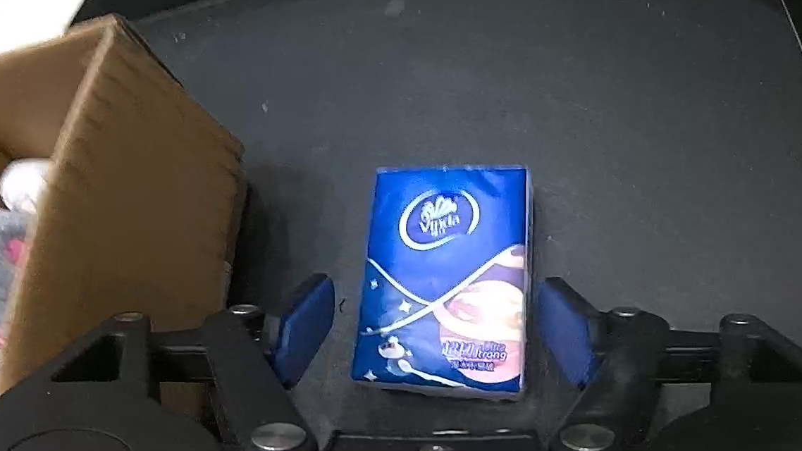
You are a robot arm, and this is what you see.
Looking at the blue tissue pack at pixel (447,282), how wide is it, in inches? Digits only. 1.7
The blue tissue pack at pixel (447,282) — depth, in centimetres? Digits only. 12.8
